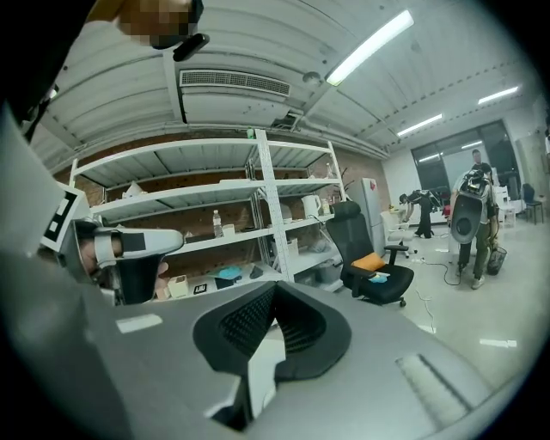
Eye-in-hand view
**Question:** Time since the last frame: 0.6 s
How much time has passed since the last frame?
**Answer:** 0.6 s have passed since the last frame.

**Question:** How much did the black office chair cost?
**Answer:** Can't tell from the photo.

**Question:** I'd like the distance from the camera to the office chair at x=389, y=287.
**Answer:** about 0.65 m

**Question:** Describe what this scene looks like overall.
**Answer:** A fisheye view shows a bright indoor workspace with white metal shelving against a brick wall, a black office chair and a pale, shiny floor. Part of a grey device with black ridged pieces fills the foreground. A few people are further back on the right, near dark windows.

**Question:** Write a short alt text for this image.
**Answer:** Fisheye view of a workspace with white shelves, a black office chair and people in the background.

